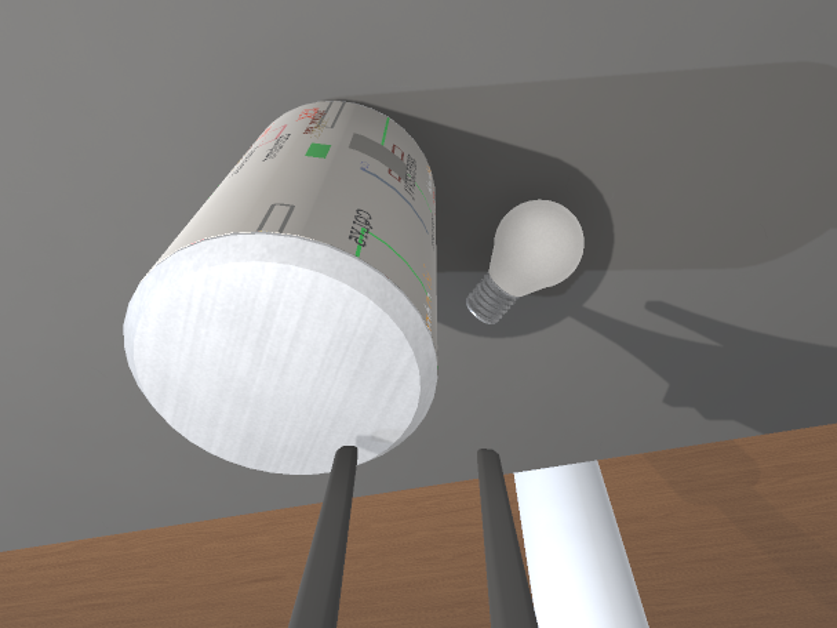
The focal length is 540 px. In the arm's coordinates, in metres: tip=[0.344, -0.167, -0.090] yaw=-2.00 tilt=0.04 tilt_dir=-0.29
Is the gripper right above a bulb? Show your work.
Bulb: at (527, 257)
Spot straight below the gripper: (418, 423)
Error right in the image ≈ 0.037 m
Error up in the image ≈ 0.009 m
Image right, in the arm's axes = (cos(yaw), sin(yaw)) = (cos(-2.00), sin(-2.00)) = (-0.416, -0.909)
Image up, in the arm's axes = (-sin(yaw), cos(yaw)) = (0.909, -0.416)
Move = error right × image right + error up × image up = 0.037 × (-0.416, -0.909) + 0.009 × (0.909, -0.416) = (-0.007, -0.037) m
Target = tip + move = (0.344, -0.167) + (-0.007, -0.037) = (0.337, -0.204) m
Distance to move = √((-0.007)² + (-0.037)²) = 0.038 m
Lined up (within 0.02 m)? 0.038 ≥ 0.02, so no
